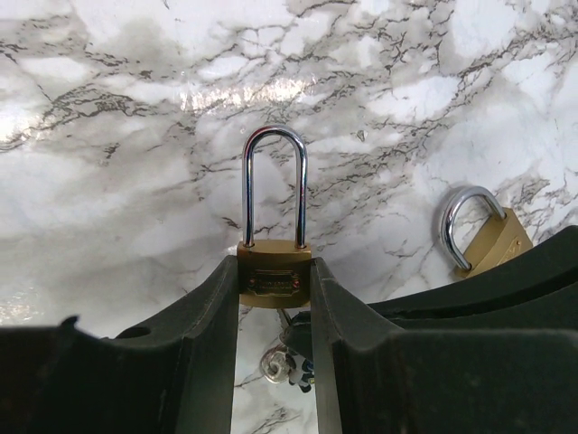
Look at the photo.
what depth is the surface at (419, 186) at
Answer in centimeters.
around 23.6 centimeters
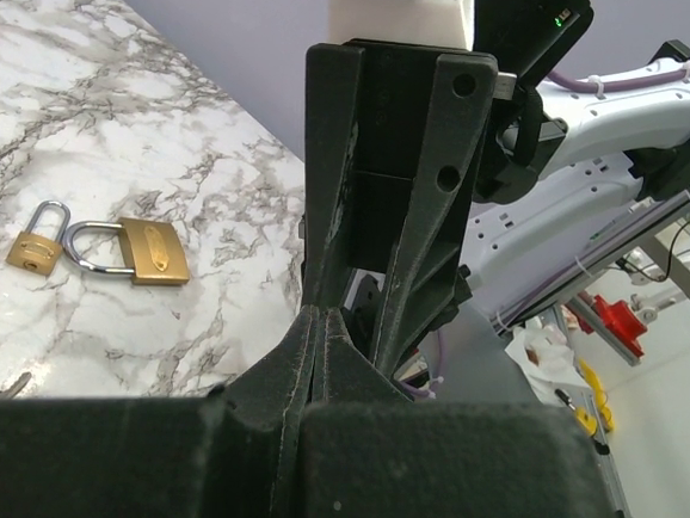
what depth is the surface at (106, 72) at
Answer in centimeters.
around 55.7 centimeters
